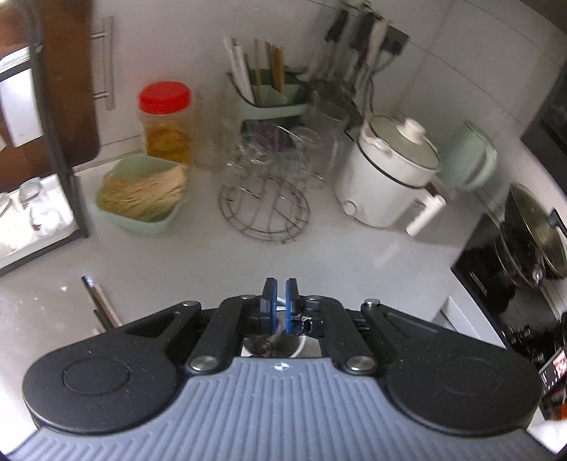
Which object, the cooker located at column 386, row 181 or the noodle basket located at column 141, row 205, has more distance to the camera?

the cooker

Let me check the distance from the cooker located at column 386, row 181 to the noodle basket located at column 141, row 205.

about 40.0 cm

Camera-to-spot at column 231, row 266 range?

about 39.3 cm

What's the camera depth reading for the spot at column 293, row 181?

about 54.6 cm

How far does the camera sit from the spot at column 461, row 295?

about 48.8 cm

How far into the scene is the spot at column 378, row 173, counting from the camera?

about 44.1 cm

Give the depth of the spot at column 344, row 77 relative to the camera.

about 55.1 cm

